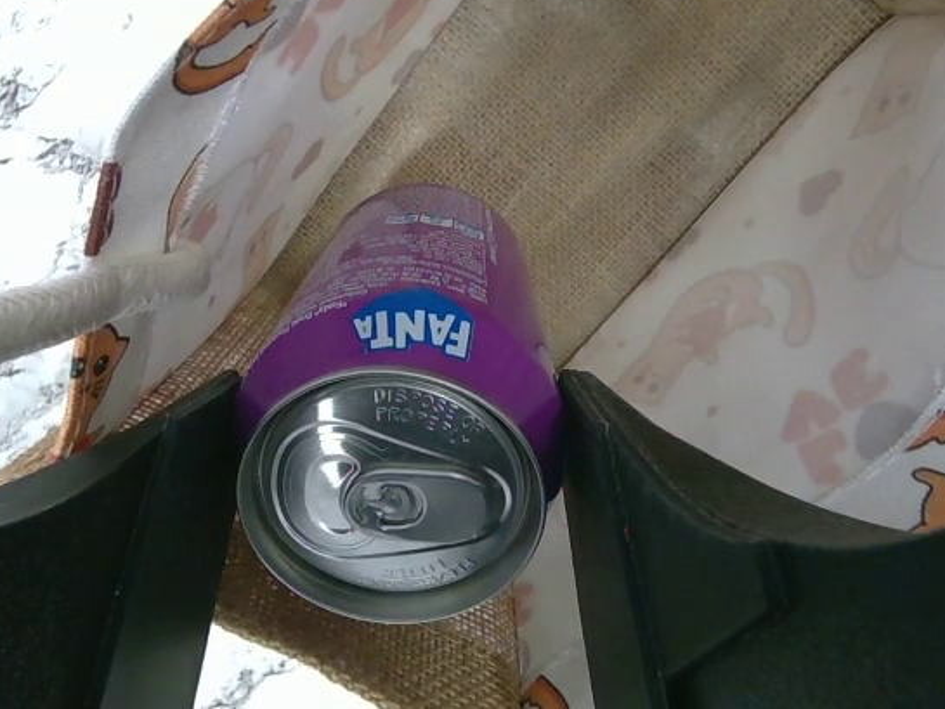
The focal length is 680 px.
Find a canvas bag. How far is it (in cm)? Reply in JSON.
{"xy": [635, 40], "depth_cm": 23.3}
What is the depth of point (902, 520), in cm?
14.0
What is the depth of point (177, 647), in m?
0.10
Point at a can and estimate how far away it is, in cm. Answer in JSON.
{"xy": [401, 401], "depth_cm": 11.1}
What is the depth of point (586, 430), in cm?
11.4
